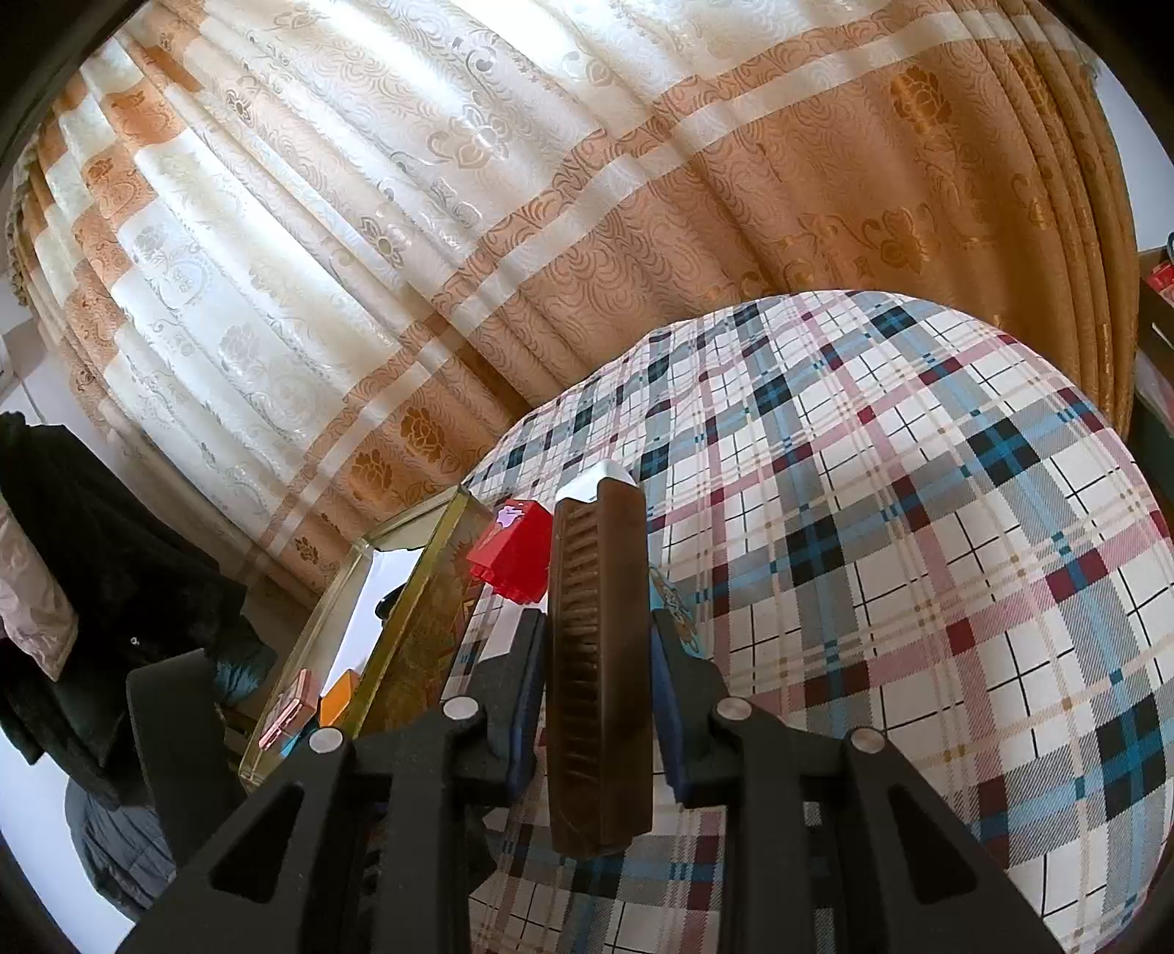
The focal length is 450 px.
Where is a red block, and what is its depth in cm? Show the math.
Location: (511, 555)
Opposite edges: (495, 589), (548, 511)
Size in pixels = sqrt((548 - 495)^2 + (589 - 511)^2) = 94 px
Physical size: about 4.4 cm
Distance from the camera = focal length * physical size / size in pixels = 450 * 4.4 / 94 = 21.1 cm
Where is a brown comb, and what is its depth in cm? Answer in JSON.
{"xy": [596, 660], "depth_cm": 10.0}
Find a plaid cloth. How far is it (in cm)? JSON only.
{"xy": [902, 531], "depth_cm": 12.5}
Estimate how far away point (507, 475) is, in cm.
42.1
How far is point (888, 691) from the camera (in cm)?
9.9
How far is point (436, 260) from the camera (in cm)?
43.0
